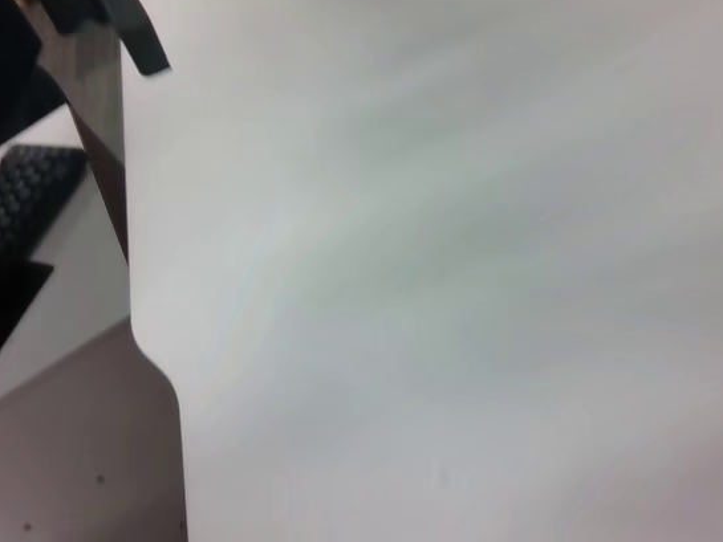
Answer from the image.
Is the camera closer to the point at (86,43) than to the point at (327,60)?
no
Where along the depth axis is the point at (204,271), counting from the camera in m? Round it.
0.43
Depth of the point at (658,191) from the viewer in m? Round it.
0.34
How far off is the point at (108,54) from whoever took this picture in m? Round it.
2.05
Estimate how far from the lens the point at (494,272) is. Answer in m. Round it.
0.35
